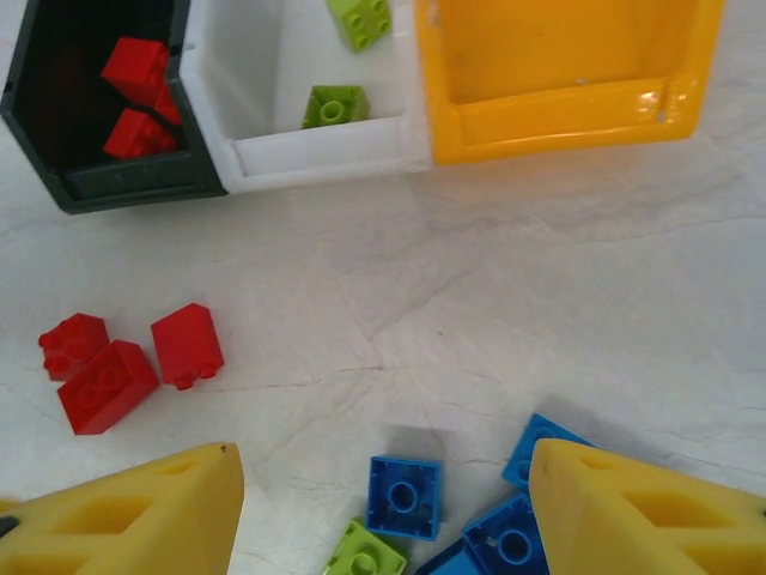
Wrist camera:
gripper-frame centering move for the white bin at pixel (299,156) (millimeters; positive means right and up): -43, 27
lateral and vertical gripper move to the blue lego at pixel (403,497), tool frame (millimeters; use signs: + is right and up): 10, -107
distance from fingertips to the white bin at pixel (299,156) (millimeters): 188
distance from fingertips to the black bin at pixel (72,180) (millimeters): 299
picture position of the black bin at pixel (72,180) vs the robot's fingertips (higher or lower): higher
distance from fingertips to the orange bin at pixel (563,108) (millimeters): 183
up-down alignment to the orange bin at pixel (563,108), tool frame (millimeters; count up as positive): 53
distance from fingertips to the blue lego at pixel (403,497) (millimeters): 136
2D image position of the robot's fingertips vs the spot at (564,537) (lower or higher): higher
